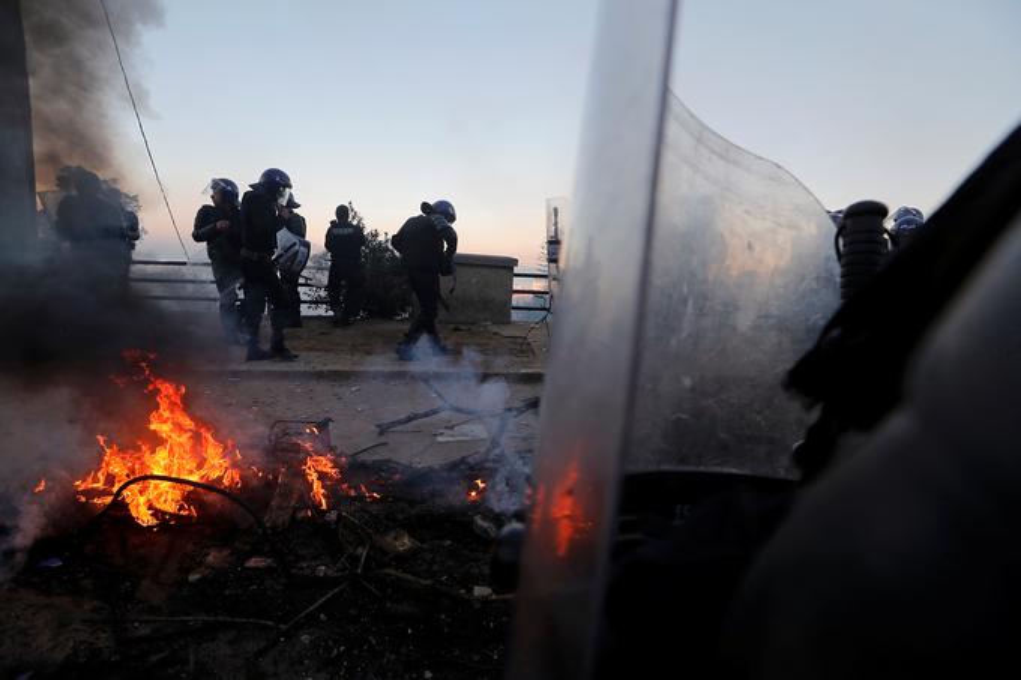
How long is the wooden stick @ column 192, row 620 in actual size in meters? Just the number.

0.71

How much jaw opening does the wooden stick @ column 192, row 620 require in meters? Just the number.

0.02

